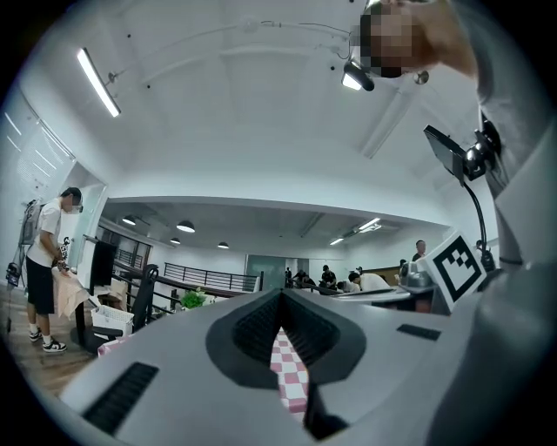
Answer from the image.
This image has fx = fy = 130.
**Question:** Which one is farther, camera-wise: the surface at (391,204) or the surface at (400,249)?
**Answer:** the surface at (400,249)

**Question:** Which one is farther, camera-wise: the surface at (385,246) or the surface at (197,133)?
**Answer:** the surface at (385,246)

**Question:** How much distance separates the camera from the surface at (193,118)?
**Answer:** 190 centimeters

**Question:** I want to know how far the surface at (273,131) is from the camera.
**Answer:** 223 centimeters

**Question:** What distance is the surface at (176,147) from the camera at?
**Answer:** 204 centimeters

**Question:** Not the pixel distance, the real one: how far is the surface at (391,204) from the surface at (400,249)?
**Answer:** 351 centimeters

